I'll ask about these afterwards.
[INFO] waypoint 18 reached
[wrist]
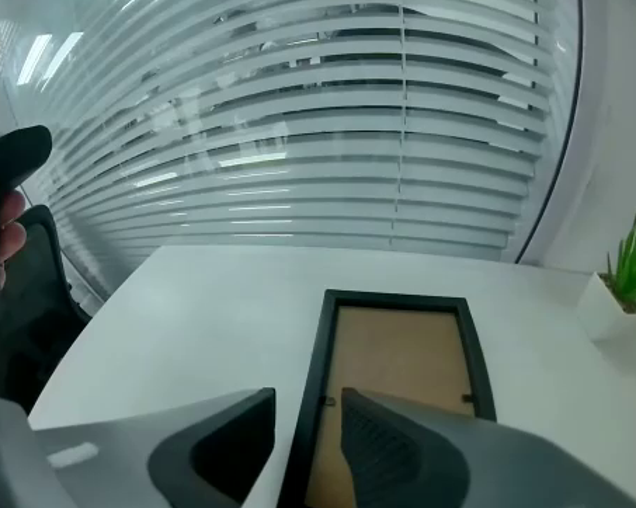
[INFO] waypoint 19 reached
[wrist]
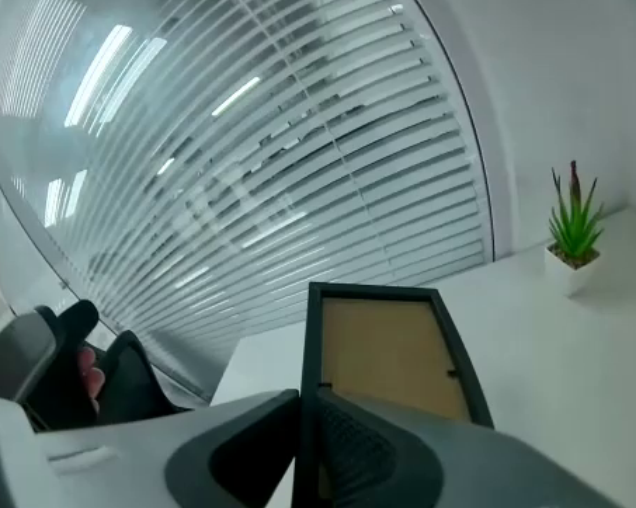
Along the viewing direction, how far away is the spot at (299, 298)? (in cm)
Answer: 38.9 centimeters.
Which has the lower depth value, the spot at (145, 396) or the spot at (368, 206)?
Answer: The spot at (368, 206).
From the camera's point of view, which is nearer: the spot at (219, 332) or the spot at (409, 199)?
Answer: The spot at (409, 199).
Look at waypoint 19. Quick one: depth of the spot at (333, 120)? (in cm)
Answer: 24.4 centimeters.
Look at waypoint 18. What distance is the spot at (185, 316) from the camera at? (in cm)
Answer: 18.9 centimeters.
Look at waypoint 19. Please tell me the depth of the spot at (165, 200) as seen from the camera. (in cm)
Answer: 31.6 centimeters.
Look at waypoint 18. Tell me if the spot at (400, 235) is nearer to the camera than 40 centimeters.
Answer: Yes.
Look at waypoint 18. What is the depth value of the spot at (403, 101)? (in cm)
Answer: 17.0 centimeters.
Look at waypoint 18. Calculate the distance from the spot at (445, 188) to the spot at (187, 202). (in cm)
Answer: 33.4 centimeters.
